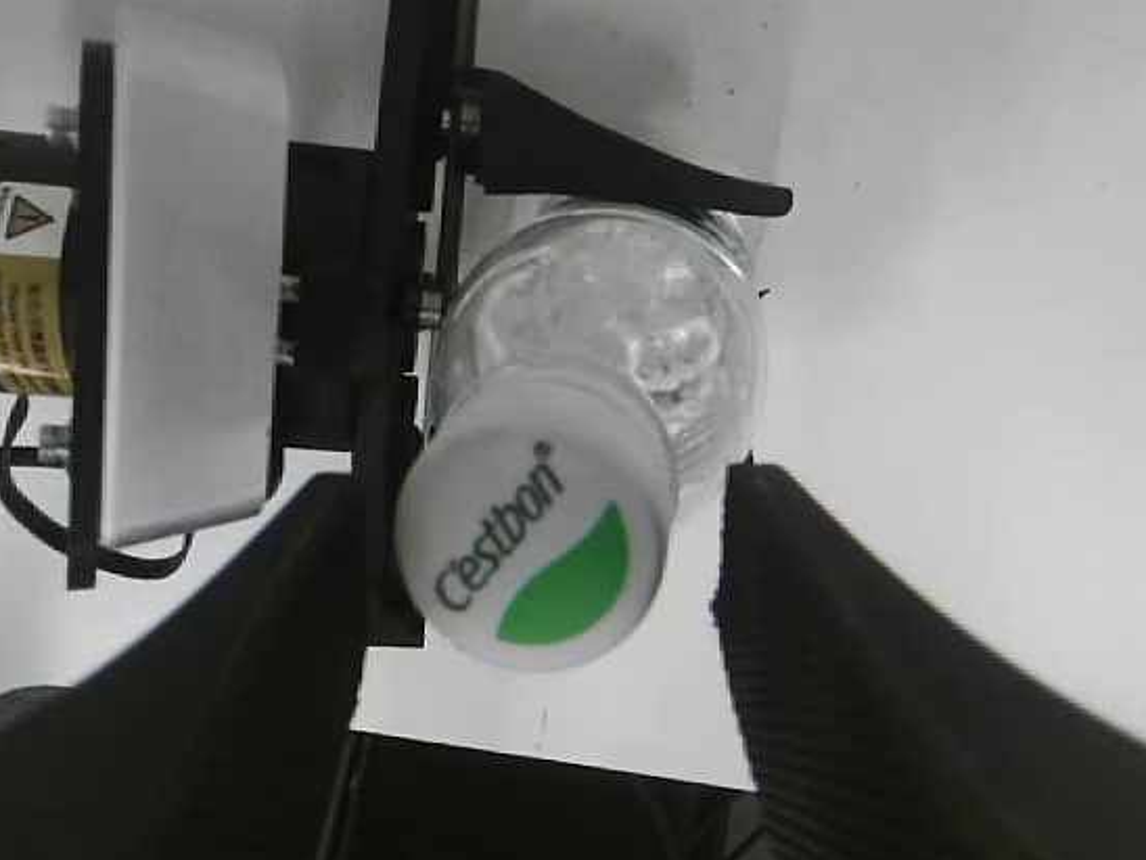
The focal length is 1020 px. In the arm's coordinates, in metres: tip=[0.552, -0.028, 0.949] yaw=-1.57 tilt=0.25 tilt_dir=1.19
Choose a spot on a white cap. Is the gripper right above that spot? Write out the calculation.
White cap: pixel (536, 549)
Where the gripper would land: (545, 543)
Error right in the picture ≈ 0.000 m
Error up in the picture ≈ 0.002 m
Picture right, in the arm's axes = (cos(yaw), sin(yaw)) = (cos(-1.57), sin(-1.57)) = (0.001, -1.000)
Picture up, in the arm's axes = (-sin(yaw), cos(yaw)) = (1.000, 0.001)
Move = error right × picture right + error up × picture up = 0.000 × (0.001, -1.000) + 0.002 × (1.000, 0.001) = (0.002, 0.000) m
Target = tip + move = (0.552, -0.028) + (0.002, 0.000) = (0.554, -0.028) m
Length of the move = √(0.002² + 0.000²) = 0.002 m
Lined up (within 0.02 m)? 0.002 < 0.02, so yes
